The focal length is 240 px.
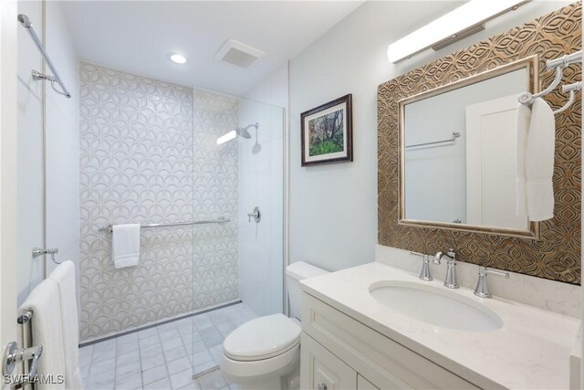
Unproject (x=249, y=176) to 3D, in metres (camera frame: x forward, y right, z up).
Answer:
(2.19, -0.39, 0.17)

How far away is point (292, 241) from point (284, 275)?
0.32 metres

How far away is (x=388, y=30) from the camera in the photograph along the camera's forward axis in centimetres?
131

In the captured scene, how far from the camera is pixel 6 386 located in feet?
1.63

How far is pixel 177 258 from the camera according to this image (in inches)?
98.3

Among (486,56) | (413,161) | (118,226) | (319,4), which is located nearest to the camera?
(486,56)

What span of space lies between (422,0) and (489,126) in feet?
2.34

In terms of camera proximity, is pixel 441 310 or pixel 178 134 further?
pixel 178 134

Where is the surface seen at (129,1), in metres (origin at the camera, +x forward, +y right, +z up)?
(1.39, -0.95, 1.12)

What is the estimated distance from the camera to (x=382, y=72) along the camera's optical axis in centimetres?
134

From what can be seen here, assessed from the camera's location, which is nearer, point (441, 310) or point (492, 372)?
point (492, 372)

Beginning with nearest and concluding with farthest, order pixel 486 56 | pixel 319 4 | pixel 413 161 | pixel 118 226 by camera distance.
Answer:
1. pixel 486 56
2. pixel 413 161
3. pixel 319 4
4. pixel 118 226

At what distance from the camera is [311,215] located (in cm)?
184

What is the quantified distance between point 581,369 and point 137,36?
2.48 metres

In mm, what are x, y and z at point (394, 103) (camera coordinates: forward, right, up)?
(1264, 541, 481)

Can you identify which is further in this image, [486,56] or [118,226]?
[118,226]

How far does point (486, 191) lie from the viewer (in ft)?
3.22

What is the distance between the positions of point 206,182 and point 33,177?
1203 mm

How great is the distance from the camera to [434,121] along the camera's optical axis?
3.72 feet

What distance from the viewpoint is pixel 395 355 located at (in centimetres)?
71

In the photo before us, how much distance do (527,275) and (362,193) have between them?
2.59 feet

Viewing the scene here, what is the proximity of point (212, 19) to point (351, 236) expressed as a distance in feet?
5.41

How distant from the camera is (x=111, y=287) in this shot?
2207 millimetres
